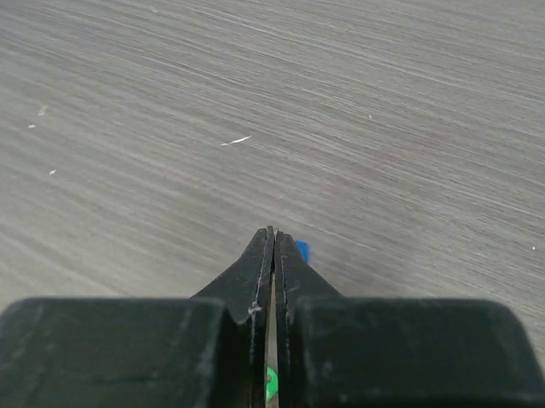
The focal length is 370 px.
Question: does the spot at (437, 77) sit further than 13 centimetres away from the lens
(Y/N)
Answer: Y.

Question: Camera-to-spot at (539, 153) range? Answer in cm. Just the number.
Answer: 27.2

Question: Which one is more distant from the lens: the spot at (175, 250) or the spot at (249, 384)?
Answer: spot at (175, 250)

